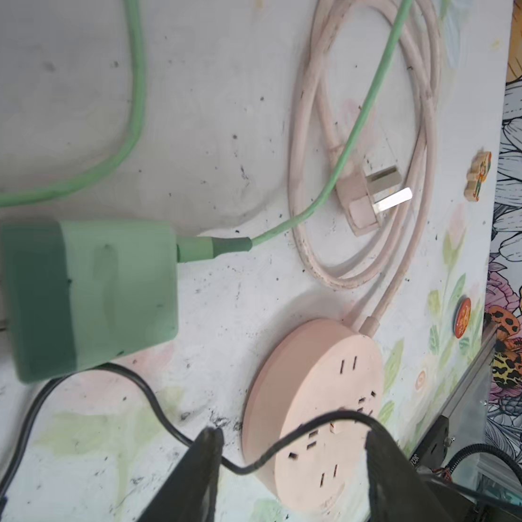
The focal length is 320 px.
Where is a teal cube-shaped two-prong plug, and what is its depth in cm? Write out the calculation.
Position in the image: (90, 274)
Endpoints: (86, 221), (95, 365)
Size in the image = √((95 − 86)² + (365 − 221)²) = 144 px
Physical size ≈ 4.0 cm
Depth = focal length × physical size ÷ size in the image = 320 × 4.0 ÷ 144 = 8.9 cm
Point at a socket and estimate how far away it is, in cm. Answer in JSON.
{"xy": [323, 371], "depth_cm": 17.0}
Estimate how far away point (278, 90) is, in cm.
15.4
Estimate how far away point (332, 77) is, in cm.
17.7
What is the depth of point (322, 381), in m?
0.172
